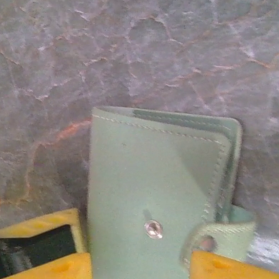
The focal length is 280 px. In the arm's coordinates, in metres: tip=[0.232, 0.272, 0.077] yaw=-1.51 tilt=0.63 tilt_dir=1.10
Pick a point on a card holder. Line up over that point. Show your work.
Card holder: at (157, 225)
Going straight down, the gripper lands at: (194, 217)
Error right in the image ≈ -0.019 m
Error up in the image ≈ -0.007 m
Image right, in the arm's axes = (cos(yaw), sin(yaw)) = (cos(-1.51), sin(-1.51)) = (0.061, -0.998)
Image up, in the arm's axes = (-sin(yaw), cos(yaw)) = (0.998, 0.061)
Move = error right × image right + error up × image up = -0.019 × (0.061, -0.998) + (-0.007) × (0.998, 0.061) = (-0.008, 0.019) m
New position = tip + move = (0.232, 0.272) + (-0.008, 0.019) = (0.224, 0.291) m
Distance to move = √((-0.008)² + 0.019²) = 0.021 m
Lined up already (within 0.02 m)? 0.021 ≥ 0.02, so no
